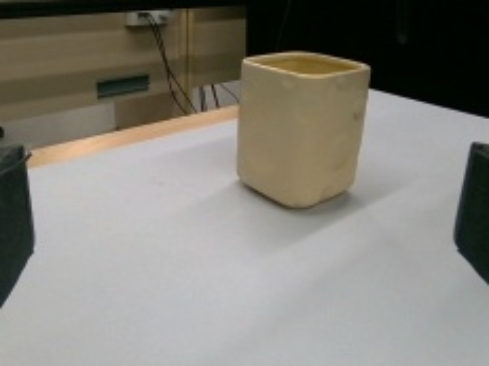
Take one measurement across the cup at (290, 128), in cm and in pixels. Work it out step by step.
Actual span ≈ 9.7 cm
Endpoints: (238, 124), (360, 135)
Span in the image = √((360 − 238)² + (135 − 124)²) = 122 px
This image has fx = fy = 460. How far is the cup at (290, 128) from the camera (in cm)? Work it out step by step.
Depth = focal length × actual span / span in the image = 460 × 9.7 / 122 = 36.6 cm
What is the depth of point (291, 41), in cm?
137.6
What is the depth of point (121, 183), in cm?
40.9
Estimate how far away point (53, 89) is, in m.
1.512
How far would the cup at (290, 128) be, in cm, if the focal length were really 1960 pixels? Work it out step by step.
Depth = focal length × actual span / span in the image = 1960 × 9.7 / 122 = 155.8 cm
